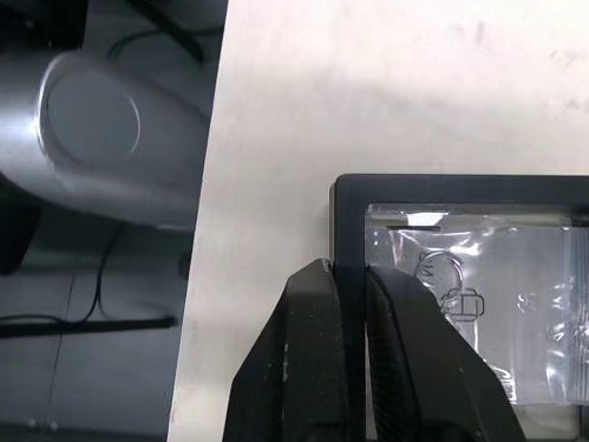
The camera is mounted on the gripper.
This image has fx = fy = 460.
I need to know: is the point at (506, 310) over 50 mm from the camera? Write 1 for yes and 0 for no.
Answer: 1
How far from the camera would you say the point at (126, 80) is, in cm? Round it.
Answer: That's 30 cm.
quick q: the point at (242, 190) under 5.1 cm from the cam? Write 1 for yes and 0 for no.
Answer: 0
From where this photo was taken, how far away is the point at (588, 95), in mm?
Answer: That's 125 mm.
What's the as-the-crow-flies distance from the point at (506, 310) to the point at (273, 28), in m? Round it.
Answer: Just about 0.10 m.
